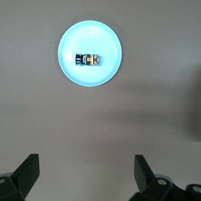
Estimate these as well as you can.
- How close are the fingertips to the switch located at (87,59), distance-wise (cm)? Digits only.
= 34.3
